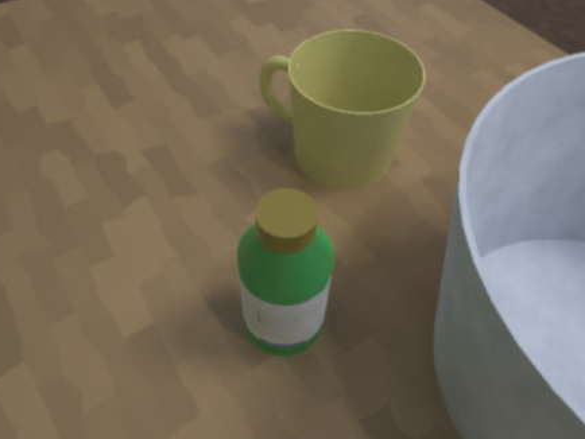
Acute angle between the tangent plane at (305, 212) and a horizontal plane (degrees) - 0°
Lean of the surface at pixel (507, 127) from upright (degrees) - 10°
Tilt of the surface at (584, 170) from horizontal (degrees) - 80°
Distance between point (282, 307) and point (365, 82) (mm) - 229 mm
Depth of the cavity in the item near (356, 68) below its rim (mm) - 80 mm
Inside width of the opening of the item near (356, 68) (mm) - 93 mm
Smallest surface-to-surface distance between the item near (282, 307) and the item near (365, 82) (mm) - 87 mm
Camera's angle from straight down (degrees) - 38°
